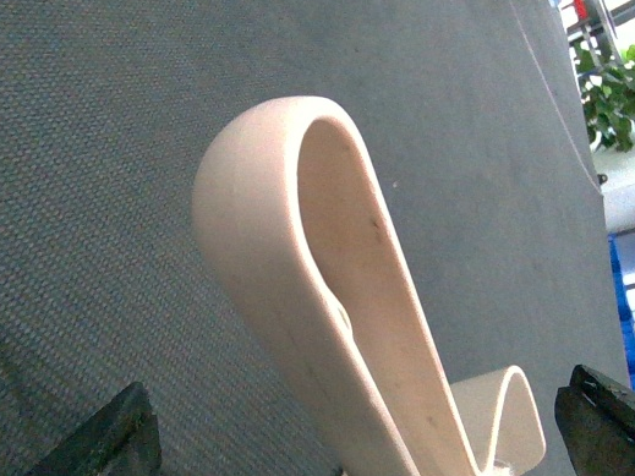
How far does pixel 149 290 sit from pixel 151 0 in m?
0.120

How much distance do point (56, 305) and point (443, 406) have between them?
0.344ft

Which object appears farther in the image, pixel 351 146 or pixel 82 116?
pixel 82 116

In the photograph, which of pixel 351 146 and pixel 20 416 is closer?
pixel 351 146

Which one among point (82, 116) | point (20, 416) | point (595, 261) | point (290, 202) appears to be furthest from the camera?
point (595, 261)

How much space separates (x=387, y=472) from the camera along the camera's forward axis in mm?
91

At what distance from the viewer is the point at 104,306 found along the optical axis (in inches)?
5.62

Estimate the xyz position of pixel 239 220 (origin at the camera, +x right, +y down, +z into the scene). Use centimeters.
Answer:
(-1.0, -0.2, 6.6)

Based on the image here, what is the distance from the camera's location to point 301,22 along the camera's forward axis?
303mm

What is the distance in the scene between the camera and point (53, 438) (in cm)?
11.9

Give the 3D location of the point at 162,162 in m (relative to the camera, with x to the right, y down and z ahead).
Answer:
(-0.055, -0.027, 0.177)

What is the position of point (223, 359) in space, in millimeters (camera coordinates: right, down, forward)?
(-33, 42, 170)

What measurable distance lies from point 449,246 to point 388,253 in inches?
11.75

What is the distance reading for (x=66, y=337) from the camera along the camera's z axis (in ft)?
0.429

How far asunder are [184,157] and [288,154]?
0.130 m

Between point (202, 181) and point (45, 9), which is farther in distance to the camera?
point (45, 9)

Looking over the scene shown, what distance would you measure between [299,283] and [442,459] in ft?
0.313

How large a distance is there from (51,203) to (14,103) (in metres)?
0.030

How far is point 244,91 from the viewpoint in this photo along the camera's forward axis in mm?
232

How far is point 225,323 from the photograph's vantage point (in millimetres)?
176

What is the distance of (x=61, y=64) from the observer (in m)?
0.155

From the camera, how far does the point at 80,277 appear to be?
5.48 inches

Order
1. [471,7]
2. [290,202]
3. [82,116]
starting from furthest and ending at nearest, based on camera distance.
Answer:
[471,7] → [82,116] → [290,202]
